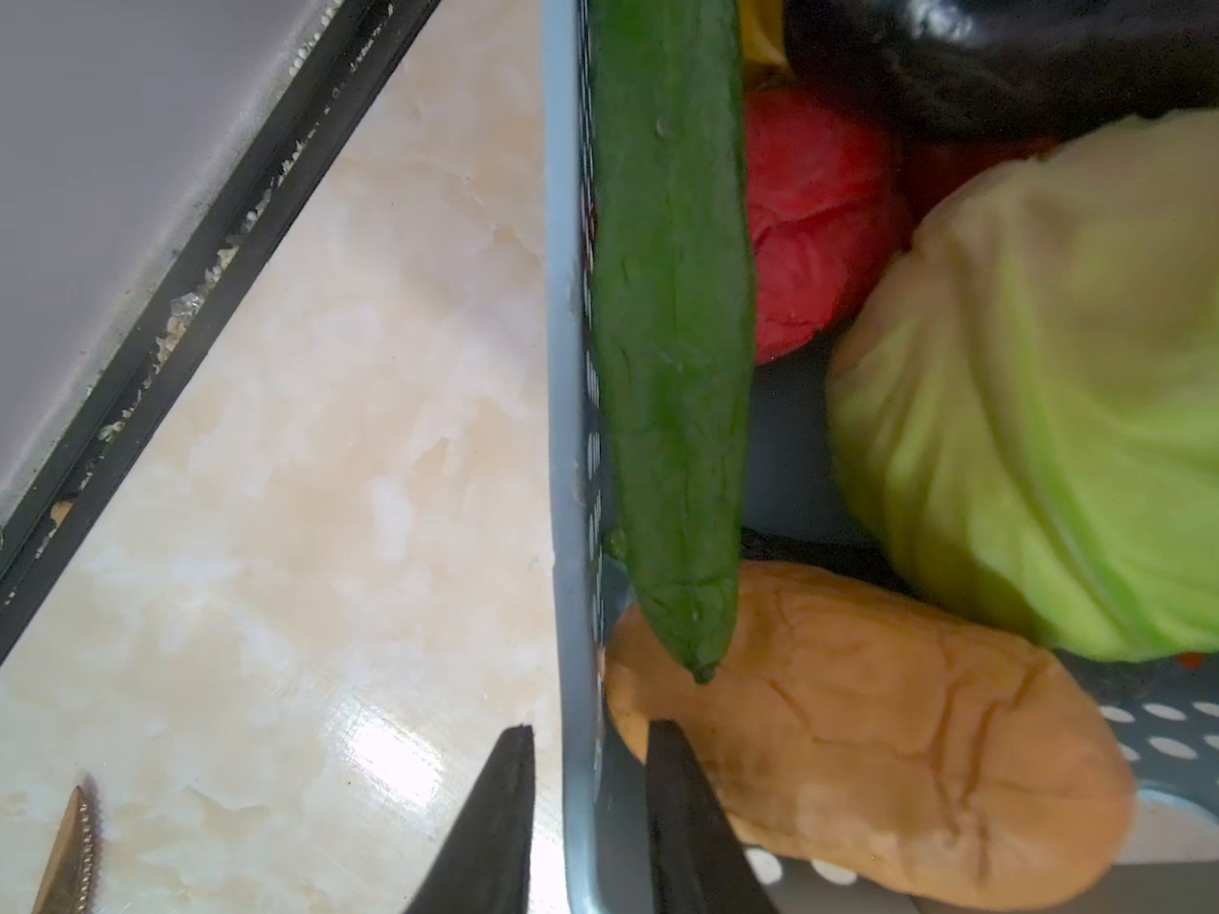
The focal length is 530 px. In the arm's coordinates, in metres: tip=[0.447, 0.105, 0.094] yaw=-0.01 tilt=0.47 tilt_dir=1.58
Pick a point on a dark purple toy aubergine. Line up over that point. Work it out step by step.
Dark purple toy aubergine: at (961, 68)
Where the gripper would land: (579, 763)
Gap right in the image ≈ 0.065 m
Gap up in the image ≈ 0.112 m
Image right, in the arm's axes = (cos(yaw), sin(yaw)) = (cos(-0.01), sin(-0.01)) = (1.000, -0.010)
Image up, in the arm's axes = (-sin(yaw), cos(yaw)) = (0.010, 1.000)
Move = gap right * image right + gap up * image up = 0.065 * (1.000, -0.010) + 0.112 * (0.010, 1.000) = (0.066, 0.111) m
Goal = tip + move = (0.447, 0.105) + (0.066, 0.111) = (0.513, 0.216) m
Length of the move = sqrt(0.066^2 + 0.111^2) = 0.129 m
Lined up to begin with (within 0.02 m)? 0.129 >= 0.02, so no
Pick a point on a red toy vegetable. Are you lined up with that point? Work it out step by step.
Red toy vegetable: at (828, 216)
Where the gripper would land: (579, 763)
Gap right in the image ≈ 0.053 m
Gap up in the image ≈ 0.099 m
Image right, in the arm's axes = (cos(yaw), sin(yaw)) = (cos(-0.01), sin(-0.01)) = (1.000, -0.010)
Image up, in the arm's axes = (-sin(yaw), cos(yaw)) = (0.010, 1.000)
Move = gap right * image right + gap up * image up = 0.053 * (1.000, -0.010) + 0.099 * (0.010, 1.000) = (0.054, 0.098) m
Goal = tip + move = (0.447, 0.105) + (0.054, 0.098) = (0.501, 0.203) m
Length of the move = sqrt(0.054^2 + 0.098^2) = 0.112 m
Lined up (within 0.02 m)? 0.112 >= 0.02, so no
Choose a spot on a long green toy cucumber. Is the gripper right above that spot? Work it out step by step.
Long green toy cucumber: at (675, 280)
Where the gripper would land: (579, 763)
Gap right in the image ≈ 0.014 m
Gap up in the image ≈ 0.075 m
Image right, in the arm's axes = (cos(yaw), sin(yaw)) = (cos(-0.01), sin(-0.01)) = (1.000, -0.010)
Image up, in the arm's axes = (-sin(yaw), cos(yaw)) = (0.010, 1.000)
Move = gap right * image right + gap up * image up = 0.014 * (1.000, -0.010) + 0.075 * (0.010, 1.000) = (0.015, 0.075) m
Goal = tip + move = (0.447, 0.105) + (0.015, 0.075) = (0.462, 0.180) m
Length of the move = sqrt(0.015^2 + 0.075^2) = 0.076 m
Lined up (within 0.02 m)? 0.076 >= 0.02, so no
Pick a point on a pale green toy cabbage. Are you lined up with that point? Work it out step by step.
Pale green toy cabbage: at (1083, 383)
Where the gripper would land: (579, 763)
Gap right in the image ≈ 0.074 m
Gap up in the image ≈ 0.061 m
Image right, in the arm's axes = (cos(yaw), sin(yaw)) = (cos(-0.01), sin(-0.01)) = (1.000, -0.010)
Image up, in the arm's axes = (-sin(yaw), cos(yaw)) = (0.010, 1.000)
Move = gap right * image right + gap up * image up = 0.074 * (1.000, -0.010) + 0.061 * (0.010, 1.000) = (0.075, 0.060) m
Goal = tip + move = (0.447, 0.105) + (0.075, 0.060) = (0.522, 0.165) m
Length of the move = sqrt(0.075^2 + 0.060^2) = 0.096 m
Lined up (within 0.02 m)? 0.096 >= 0.02, so no
